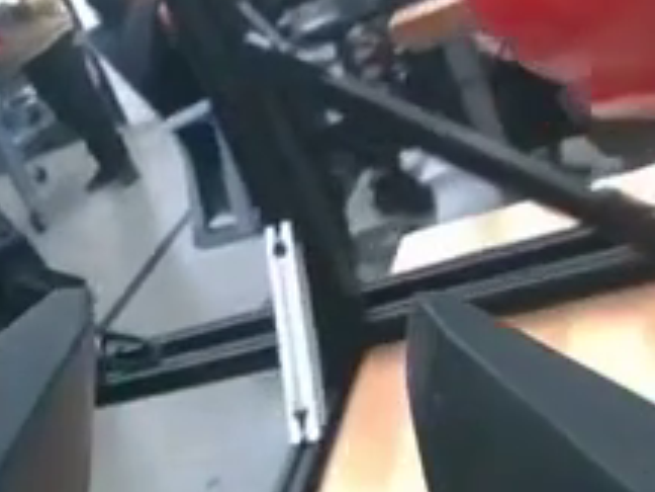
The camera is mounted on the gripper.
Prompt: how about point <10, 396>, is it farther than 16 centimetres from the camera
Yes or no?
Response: no

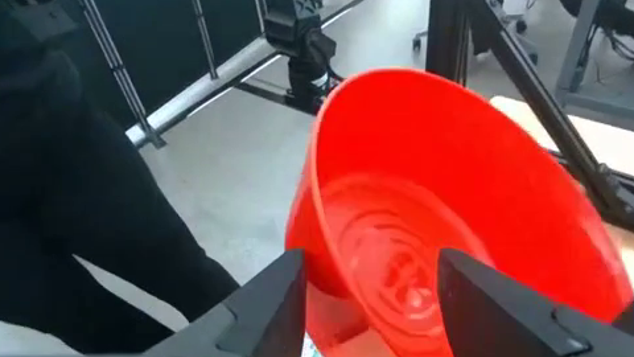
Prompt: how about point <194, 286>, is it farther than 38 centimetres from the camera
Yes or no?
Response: yes

